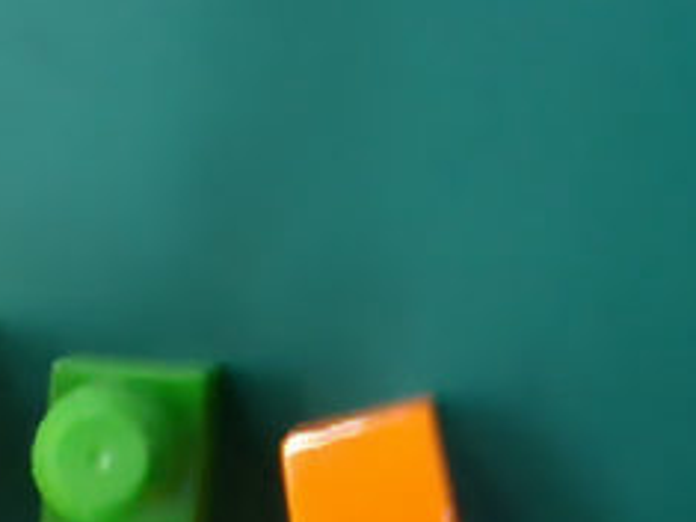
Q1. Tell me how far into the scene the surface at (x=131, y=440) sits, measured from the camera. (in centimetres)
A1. Its depth is about 25.6 centimetres.

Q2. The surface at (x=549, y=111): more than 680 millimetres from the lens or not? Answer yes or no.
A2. No.

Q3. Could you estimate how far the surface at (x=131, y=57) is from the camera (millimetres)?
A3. Looks like 293 millimetres.

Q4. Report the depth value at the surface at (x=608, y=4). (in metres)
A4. It's roughly 0.285 metres from the lens.

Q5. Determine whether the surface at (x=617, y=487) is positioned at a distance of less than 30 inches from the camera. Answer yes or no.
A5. Yes.

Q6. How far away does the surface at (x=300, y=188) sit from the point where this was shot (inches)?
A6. The surface at (x=300, y=188) sits about 11.4 inches away.

